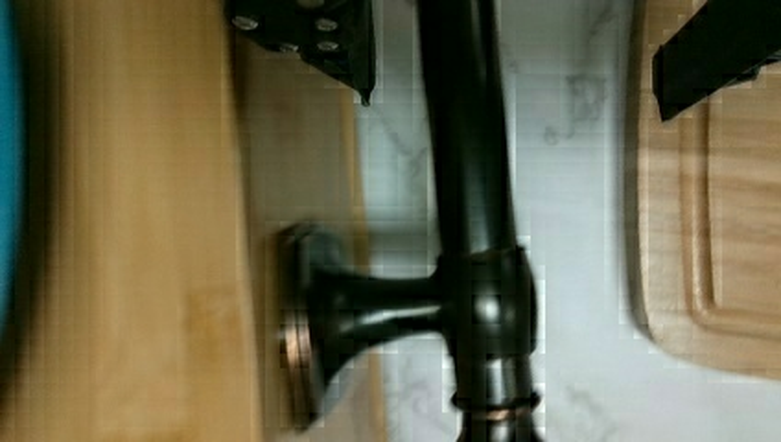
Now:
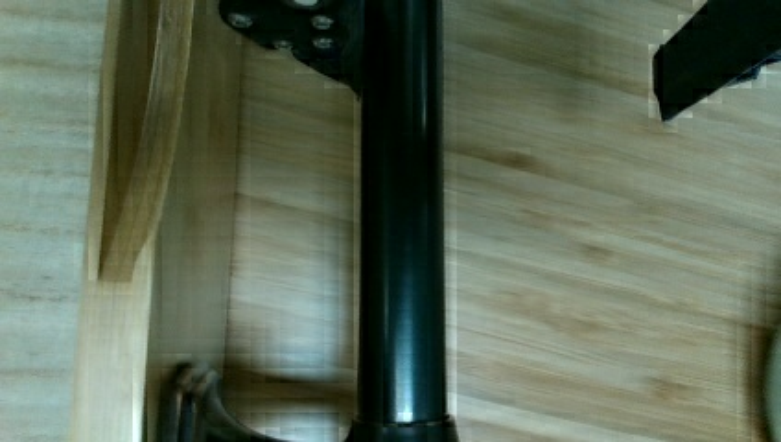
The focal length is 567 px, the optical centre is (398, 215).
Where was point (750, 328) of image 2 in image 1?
out of view
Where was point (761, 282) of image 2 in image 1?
out of view
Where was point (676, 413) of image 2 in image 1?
out of view
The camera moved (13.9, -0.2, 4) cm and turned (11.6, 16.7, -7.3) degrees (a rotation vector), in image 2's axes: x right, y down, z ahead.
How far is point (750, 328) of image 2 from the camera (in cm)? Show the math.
Match in image 1: out of view, so can't triangulate
Estimated depth: about 22.6 cm
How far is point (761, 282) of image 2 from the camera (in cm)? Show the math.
Match in image 1: out of view, so can't triangulate
Estimated depth: about 23.0 cm
